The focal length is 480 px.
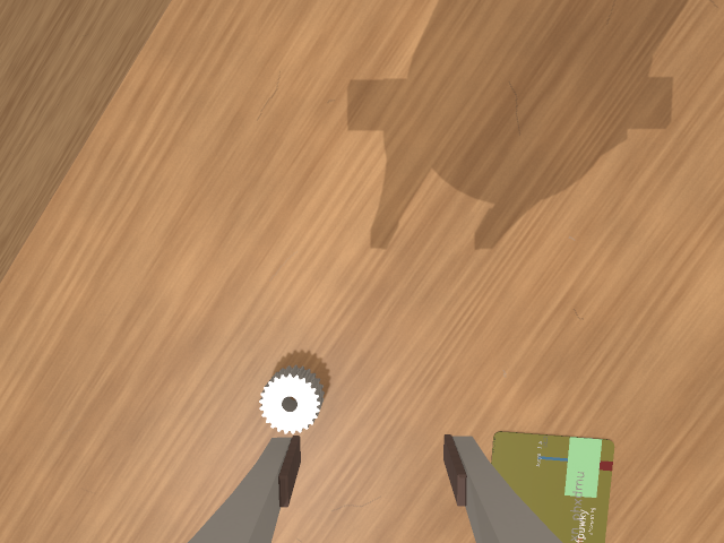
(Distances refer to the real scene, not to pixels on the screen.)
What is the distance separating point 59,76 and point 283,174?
3.314 ft

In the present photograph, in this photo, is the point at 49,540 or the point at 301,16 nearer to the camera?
the point at 301,16

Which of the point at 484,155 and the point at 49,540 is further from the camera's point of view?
the point at 49,540

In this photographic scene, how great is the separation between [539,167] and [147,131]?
0.575ft

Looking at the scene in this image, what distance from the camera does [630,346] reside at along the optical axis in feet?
0.696

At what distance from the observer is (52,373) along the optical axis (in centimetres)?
22.6

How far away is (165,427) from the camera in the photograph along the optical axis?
225 mm

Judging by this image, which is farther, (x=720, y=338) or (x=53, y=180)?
(x=53, y=180)

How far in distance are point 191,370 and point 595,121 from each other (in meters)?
0.212

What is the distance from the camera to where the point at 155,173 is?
21.7cm

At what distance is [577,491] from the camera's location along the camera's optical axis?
217mm

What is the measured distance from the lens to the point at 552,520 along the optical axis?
0.219 meters

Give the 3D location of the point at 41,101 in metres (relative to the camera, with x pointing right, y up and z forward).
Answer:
(-0.652, 0.346, 0.970)

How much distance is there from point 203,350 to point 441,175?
13.5cm

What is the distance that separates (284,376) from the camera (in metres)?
0.206

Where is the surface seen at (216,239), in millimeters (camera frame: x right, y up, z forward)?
(-66, 15, 217)

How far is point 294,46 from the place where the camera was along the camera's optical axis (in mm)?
210
